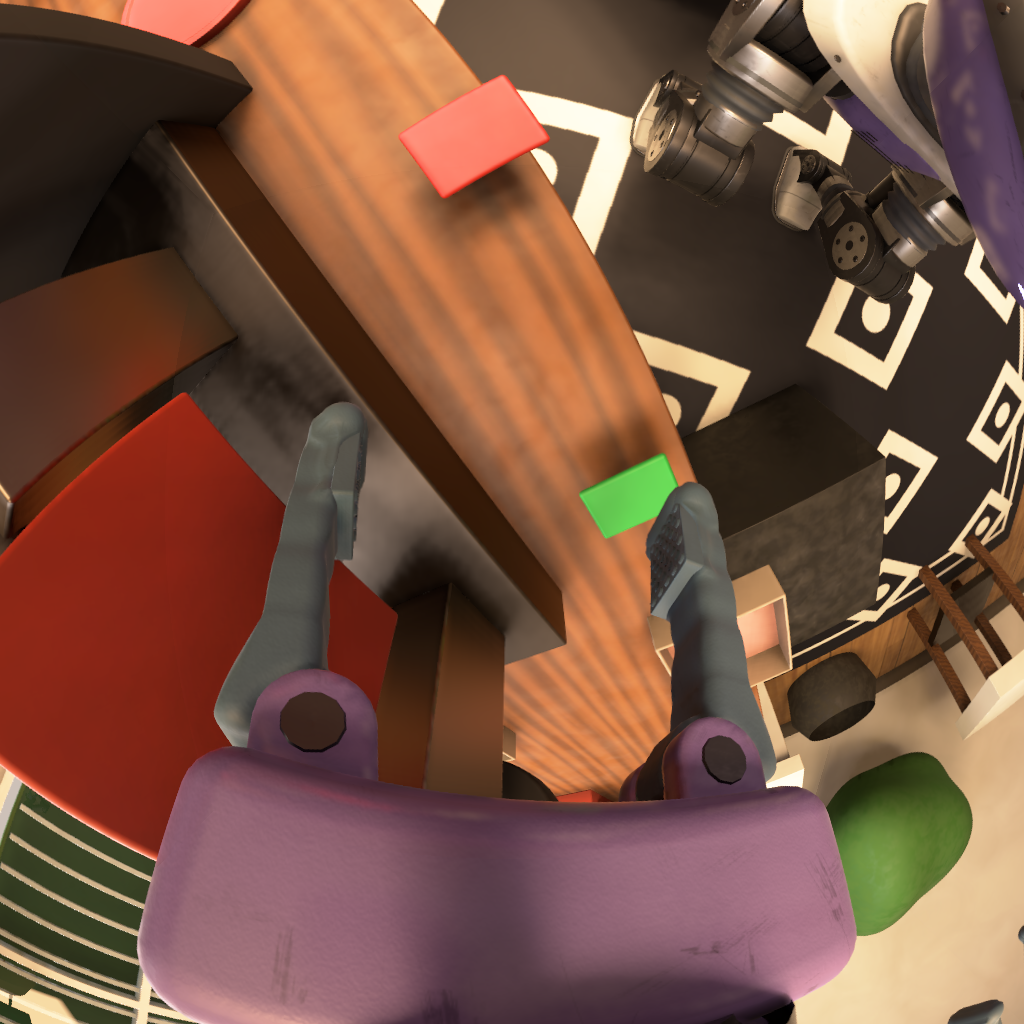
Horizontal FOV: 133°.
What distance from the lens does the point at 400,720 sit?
18.6 cm

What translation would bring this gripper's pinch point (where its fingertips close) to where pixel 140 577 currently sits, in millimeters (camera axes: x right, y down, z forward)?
(-79, 23, -68)

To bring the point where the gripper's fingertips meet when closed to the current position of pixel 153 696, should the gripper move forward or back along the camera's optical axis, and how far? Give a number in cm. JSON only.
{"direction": "back", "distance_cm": 7.5}

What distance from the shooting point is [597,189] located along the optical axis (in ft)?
2.272

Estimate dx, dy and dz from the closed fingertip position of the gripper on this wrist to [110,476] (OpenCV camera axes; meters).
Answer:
(-0.089, 0.002, -0.068)

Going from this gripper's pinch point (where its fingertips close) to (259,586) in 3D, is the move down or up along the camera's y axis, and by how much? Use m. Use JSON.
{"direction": "down", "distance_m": 0.029}

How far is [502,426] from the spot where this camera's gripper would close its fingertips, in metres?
0.117

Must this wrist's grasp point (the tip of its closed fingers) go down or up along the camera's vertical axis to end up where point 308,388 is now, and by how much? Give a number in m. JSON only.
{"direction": "up", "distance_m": 0.046}

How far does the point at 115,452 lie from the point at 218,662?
0.173ft

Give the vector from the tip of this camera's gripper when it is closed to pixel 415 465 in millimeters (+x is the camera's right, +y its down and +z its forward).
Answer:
(-48, -12, 69)

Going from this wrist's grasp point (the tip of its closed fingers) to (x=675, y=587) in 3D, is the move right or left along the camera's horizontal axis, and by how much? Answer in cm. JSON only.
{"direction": "right", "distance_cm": 4.1}

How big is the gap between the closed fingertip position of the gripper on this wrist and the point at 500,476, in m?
0.131

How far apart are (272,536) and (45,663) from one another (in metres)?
0.071

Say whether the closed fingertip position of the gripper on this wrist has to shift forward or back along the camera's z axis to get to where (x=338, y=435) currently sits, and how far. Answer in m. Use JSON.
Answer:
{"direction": "back", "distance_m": 0.027}

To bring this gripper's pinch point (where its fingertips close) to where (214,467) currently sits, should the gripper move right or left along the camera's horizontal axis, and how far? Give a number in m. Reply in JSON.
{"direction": "left", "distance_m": 0.080}

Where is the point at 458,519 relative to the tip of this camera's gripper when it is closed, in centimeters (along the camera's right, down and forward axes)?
(-2.9, 1.4, 8.7)

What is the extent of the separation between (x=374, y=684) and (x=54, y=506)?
3.82 inches

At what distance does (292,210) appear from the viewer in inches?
6.65

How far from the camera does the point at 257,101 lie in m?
0.128

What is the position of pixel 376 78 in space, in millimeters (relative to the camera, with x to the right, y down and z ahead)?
(-64, -206, 130)
